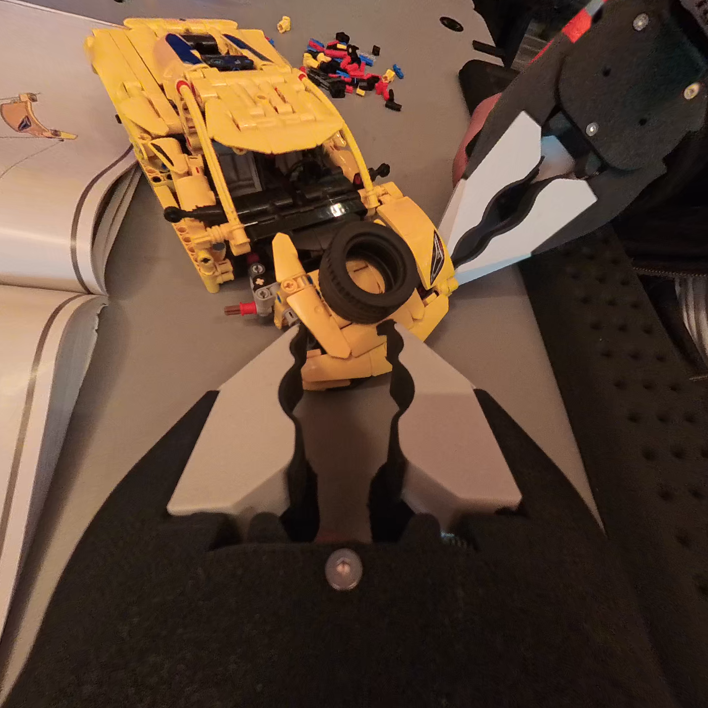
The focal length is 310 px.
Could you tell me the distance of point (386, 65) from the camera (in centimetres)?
33.3

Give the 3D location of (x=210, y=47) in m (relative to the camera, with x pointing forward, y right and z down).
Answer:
(0.185, -0.087, -0.186)

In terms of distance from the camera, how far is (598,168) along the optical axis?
0.552 feet

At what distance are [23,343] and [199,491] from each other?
12.2 centimetres

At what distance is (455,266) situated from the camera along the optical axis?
19.0 cm

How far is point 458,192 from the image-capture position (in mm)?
180

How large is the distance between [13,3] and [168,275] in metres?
0.28

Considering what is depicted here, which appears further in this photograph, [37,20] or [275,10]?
[275,10]

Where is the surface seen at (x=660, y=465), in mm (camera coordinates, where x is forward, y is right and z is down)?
(181, 178, 64)

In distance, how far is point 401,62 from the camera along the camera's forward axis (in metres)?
0.34

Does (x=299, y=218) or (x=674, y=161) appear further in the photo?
(x=674, y=161)

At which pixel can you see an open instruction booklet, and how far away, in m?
(36,210), 0.138 m

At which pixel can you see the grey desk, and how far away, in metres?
(163,345), 0.160 metres

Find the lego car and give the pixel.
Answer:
(238, 147)

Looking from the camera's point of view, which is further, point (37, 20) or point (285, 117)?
point (37, 20)

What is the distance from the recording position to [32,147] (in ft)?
0.55

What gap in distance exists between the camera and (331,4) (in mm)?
359

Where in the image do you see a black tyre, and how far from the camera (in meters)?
(367,272), 0.154 meters

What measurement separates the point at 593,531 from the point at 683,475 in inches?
7.64

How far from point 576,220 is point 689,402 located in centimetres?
14.9

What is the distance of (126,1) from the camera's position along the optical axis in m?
0.27
